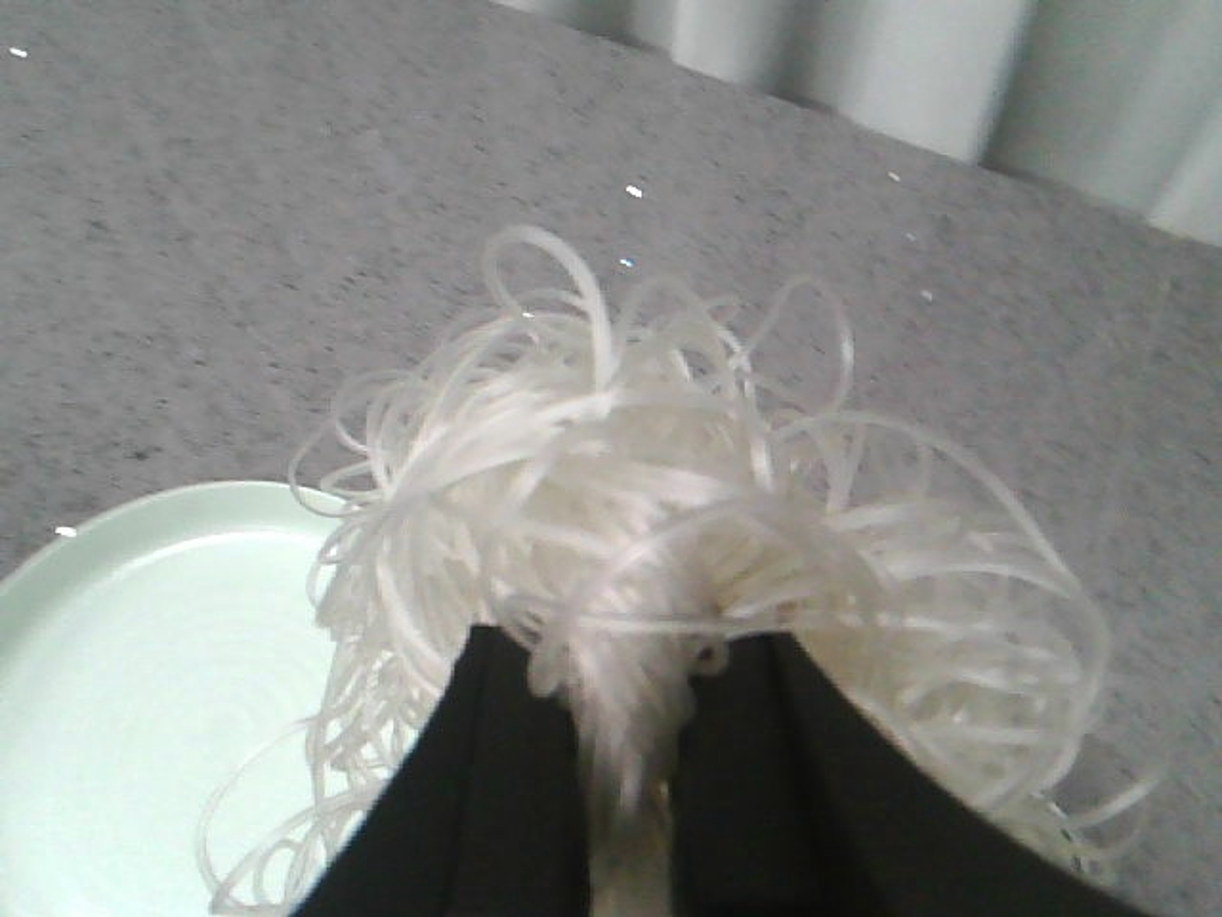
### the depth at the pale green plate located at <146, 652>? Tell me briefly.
32.2 cm, roughly.

